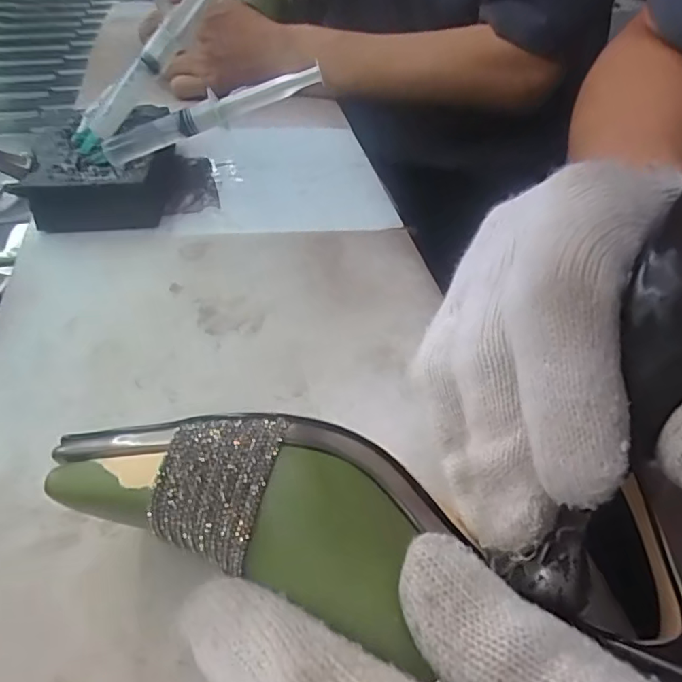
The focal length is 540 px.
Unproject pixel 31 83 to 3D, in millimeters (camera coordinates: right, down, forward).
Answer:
(-406, -337, 715)

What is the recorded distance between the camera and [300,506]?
145 mm

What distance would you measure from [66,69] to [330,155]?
1.752 feet

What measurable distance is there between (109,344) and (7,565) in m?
0.117

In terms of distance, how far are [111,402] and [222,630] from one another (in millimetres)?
153

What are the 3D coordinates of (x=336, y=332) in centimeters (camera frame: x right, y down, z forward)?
(-0.2, -0.5, 29.8)

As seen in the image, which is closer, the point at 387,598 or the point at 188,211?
the point at 387,598

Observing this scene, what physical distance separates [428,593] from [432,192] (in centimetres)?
68.9

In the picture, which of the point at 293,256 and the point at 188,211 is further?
the point at 188,211

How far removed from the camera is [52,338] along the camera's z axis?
0.283 m

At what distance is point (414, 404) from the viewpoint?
0.256 metres

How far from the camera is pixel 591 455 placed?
12.6 cm

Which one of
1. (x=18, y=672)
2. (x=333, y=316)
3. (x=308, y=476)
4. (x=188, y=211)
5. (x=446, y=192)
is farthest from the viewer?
(x=446, y=192)

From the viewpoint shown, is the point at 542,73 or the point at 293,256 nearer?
the point at 293,256

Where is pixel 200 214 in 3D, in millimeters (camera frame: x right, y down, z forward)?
(-98, -88, 380)

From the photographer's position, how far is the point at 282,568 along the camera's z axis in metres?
0.136

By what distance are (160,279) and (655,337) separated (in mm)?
265

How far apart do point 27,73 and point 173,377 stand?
2.312ft

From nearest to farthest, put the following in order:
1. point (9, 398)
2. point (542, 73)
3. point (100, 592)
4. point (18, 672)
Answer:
1. point (18, 672)
2. point (100, 592)
3. point (9, 398)
4. point (542, 73)

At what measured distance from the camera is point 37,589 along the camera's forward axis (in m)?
0.192

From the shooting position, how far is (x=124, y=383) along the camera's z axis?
0.863 ft

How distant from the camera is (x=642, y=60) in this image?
0.311 meters

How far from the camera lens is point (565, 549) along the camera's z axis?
147 mm
